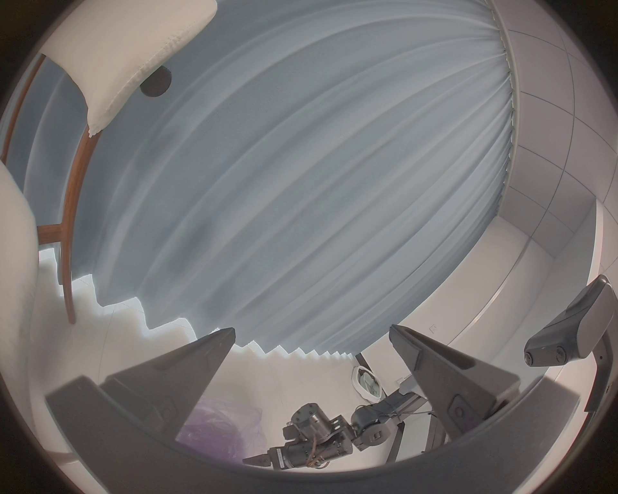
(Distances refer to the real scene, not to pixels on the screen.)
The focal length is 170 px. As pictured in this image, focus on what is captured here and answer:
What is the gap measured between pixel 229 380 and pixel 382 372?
5.801 feet

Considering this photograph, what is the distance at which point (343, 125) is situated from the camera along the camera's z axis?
31.7cm

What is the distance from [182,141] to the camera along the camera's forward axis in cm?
21.3

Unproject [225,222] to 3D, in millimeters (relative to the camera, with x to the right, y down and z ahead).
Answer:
(-197, -59, 367)

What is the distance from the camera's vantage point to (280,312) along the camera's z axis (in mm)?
688

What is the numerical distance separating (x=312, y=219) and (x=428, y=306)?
1.926 m

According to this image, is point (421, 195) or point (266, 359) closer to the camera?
point (421, 195)

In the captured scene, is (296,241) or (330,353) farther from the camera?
(330,353)

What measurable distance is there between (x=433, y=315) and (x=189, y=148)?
7.565ft

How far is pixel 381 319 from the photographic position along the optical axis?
4.127 ft

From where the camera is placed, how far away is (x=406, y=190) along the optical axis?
1.864 ft

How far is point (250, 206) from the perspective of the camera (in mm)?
341

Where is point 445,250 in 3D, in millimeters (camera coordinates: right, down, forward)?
(995, 18, 1015)

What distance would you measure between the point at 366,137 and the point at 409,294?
120.2 centimetres

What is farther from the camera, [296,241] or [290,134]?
[296,241]

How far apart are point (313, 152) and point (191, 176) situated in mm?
262

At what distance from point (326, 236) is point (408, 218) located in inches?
15.84

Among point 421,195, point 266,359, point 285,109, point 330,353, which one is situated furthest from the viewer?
point 330,353

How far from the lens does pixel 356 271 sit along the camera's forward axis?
2.358 feet

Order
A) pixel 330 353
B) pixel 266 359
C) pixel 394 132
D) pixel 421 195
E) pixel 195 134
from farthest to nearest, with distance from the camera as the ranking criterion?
pixel 330 353, pixel 266 359, pixel 421 195, pixel 394 132, pixel 195 134

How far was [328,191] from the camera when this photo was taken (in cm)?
47.0

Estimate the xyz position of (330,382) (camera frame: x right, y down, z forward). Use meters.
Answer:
(0.163, 1.053, 1.080)

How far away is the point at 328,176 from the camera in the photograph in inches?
17.41
